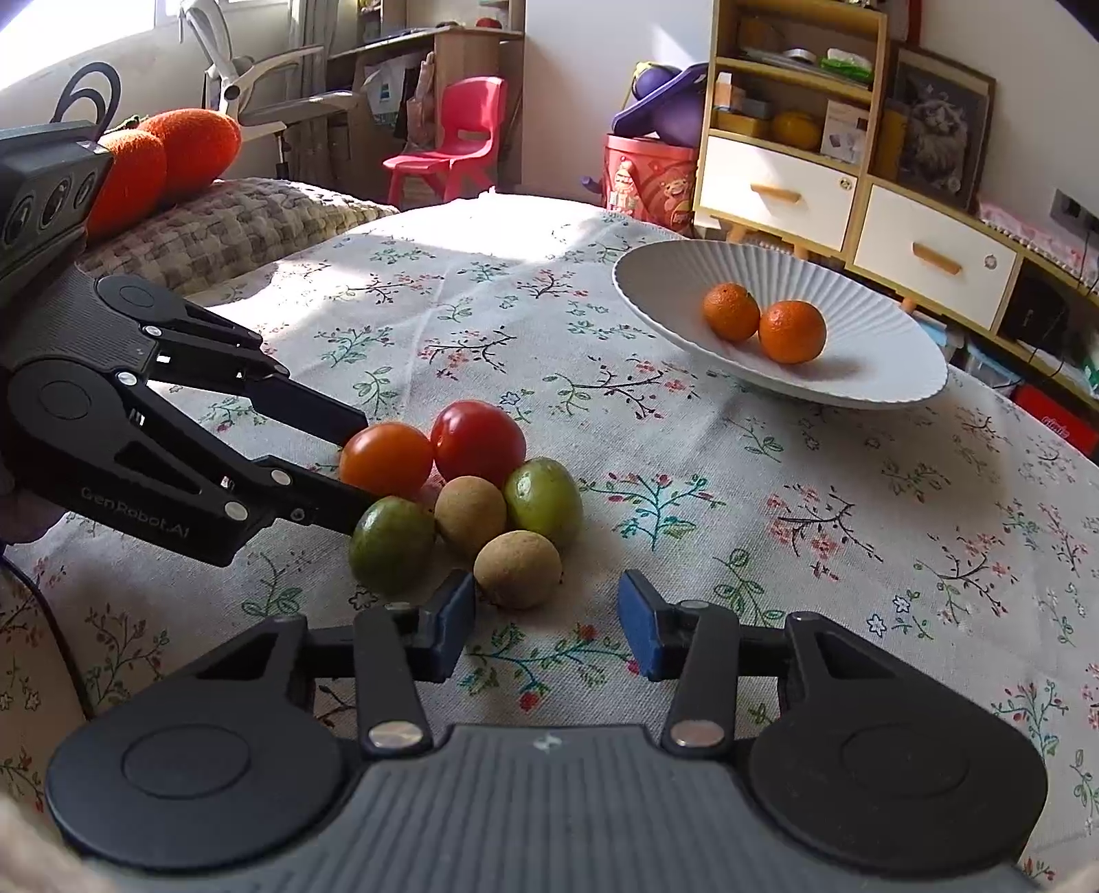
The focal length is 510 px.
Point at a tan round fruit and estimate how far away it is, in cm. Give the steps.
Location: (516, 569)
Endpoints: (485, 593), (553, 546)
Span in pixels = sqrt((553 - 485)^2 + (593 - 546)^2) = 83 px
Physical span ≈ 2.5 cm
Depth = focal length * physical span / span in pixels = 510 * 2.5 / 83 = 15.4 cm
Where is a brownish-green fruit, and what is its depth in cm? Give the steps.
Location: (395, 534)
Endpoints: (352, 533), (429, 558)
Span in pixels = sqrt((429 - 352)^2 + (558 - 533)^2) = 81 px
Physical span ≈ 2.6 cm
Depth = focal length * physical span / span in pixels = 510 * 2.6 / 81 = 16.4 cm
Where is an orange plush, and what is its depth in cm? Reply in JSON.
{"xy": [200, 141], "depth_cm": 35.8}
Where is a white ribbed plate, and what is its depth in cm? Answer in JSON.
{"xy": [879, 360], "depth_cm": 25.7}
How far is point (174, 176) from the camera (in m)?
0.351
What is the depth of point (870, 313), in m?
0.287
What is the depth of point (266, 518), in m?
0.135
